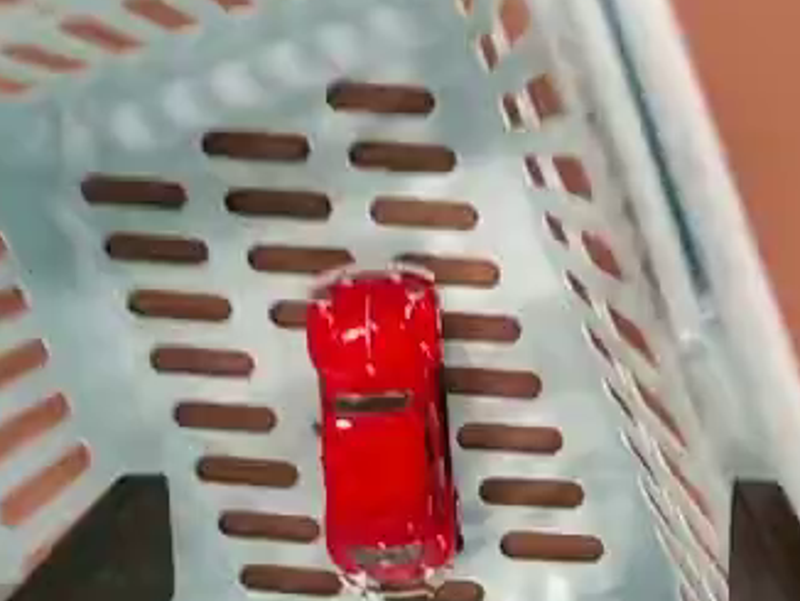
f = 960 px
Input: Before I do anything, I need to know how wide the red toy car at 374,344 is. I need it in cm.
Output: 4.1cm
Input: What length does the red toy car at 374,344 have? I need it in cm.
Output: 10.4cm
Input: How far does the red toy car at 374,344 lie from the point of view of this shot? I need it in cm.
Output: 30.8cm
